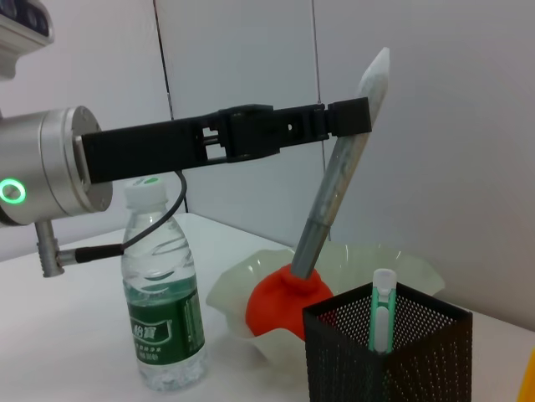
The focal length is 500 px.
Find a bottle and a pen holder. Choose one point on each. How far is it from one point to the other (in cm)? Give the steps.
Bottle: pixel (156, 264), depth ≈ 40.5 cm
Pen holder: pixel (426, 368), depth ≈ 28.0 cm
Offset across the image ≈ 18.2 cm
Depth offset = 40.5 − 28.0 = 12.5 cm
Total distance = √(offset across the image² + depth offset²) = √(18.2² + 12.5²) = 22.1 cm
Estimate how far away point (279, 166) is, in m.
0.72
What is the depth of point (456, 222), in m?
0.51
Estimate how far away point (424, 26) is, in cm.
48.8
